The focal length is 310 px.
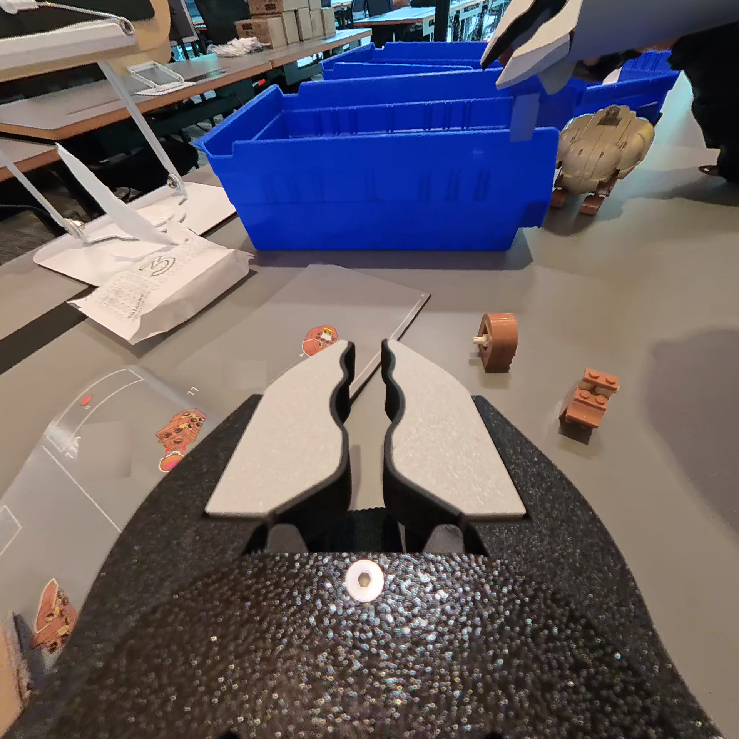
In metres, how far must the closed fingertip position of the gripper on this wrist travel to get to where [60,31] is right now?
0.445

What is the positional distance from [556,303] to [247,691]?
290 millimetres

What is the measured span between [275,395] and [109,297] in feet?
0.931

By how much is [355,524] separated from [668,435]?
18.7cm

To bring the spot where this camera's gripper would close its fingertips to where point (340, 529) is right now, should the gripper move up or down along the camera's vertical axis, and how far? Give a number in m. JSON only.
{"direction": "down", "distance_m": 0.093}

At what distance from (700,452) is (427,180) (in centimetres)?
25.7

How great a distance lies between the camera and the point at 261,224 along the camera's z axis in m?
0.310

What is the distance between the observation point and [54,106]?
4.392ft

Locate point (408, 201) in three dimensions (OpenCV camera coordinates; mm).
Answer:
(34, -148, 273)

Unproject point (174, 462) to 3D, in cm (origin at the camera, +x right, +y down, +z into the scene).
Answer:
(-9.4, 4.5, 14.9)

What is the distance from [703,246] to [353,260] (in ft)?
1.068

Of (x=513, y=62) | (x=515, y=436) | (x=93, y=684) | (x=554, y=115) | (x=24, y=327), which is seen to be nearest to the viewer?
(x=93, y=684)

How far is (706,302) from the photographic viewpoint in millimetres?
243

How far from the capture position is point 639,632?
1.85 inches

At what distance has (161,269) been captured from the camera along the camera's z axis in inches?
10.79

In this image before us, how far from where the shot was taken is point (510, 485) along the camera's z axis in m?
0.068

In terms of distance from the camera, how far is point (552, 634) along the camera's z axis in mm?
43

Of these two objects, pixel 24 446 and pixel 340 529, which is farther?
pixel 24 446

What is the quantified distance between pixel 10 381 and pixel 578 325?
44.2cm

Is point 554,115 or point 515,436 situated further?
point 554,115

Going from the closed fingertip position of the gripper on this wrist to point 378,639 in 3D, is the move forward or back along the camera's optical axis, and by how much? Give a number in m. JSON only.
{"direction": "back", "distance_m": 0.100}

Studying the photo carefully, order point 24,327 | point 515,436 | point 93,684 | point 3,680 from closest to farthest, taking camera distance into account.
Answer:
1. point 93,684
2. point 515,436
3. point 3,680
4. point 24,327

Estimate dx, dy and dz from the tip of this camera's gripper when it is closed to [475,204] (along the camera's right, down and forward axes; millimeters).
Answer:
(92, -131, 125)

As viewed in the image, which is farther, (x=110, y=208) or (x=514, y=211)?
(x=110, y=208)

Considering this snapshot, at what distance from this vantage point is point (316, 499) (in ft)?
0.220

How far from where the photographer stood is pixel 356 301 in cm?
27.1

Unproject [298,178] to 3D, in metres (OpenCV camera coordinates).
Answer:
(-0.061, -0.164, 0.267)
